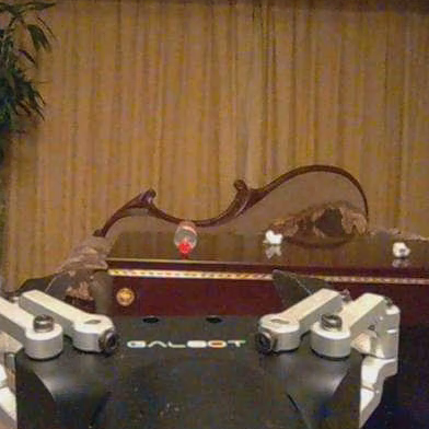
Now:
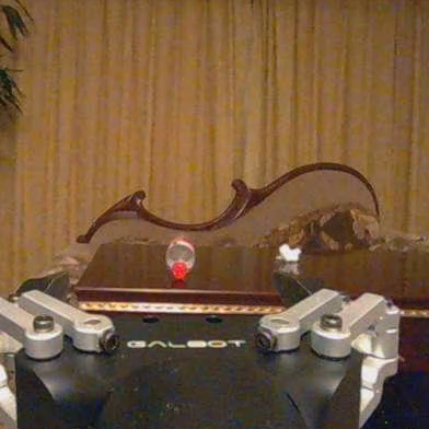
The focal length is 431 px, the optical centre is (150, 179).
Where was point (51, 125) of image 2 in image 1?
[70, 130]
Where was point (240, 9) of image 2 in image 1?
[242, 24]
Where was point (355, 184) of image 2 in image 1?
[345, 184]
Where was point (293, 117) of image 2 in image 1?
[292, 123]
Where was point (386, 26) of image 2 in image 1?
[378, 39]
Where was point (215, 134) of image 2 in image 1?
[219, 138]
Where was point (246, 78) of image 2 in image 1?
[248, 87]
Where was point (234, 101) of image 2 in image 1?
[237, 108]
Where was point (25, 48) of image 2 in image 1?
[47, 62]
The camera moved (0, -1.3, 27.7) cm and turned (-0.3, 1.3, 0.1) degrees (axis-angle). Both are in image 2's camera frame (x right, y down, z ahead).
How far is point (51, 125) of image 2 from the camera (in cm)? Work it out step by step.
In image 1: (70, 130)
Lens distortion: small
Without the rotation = (70, 130) rotated by (0.3, -1.3, -0.1) degrees = (60, 128)
Disparity in x = 60 - 51 = 9 px, too small to triangulate
Depth by eye ≈ 287.9 cm
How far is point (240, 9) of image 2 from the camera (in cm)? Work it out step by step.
In image 1: (242, 24)
Lens distortion: small
Without the rotation = (242, 24) rotated by (0.3, -1.3, -0.1) degrees = (232, 22)
Disparity in y = 22 - 9 = 13 px
Pixels from centre = 22 - 179 = -157 px
Depth = (focal length · move down - pixels from centre · move ahead) / disparity = (431 · (-1.3) - (-157) · 27.7) / 13 = (-560.3 - (-4348.9)) / 13 = 3788.6 / 13 = 291.4 cm
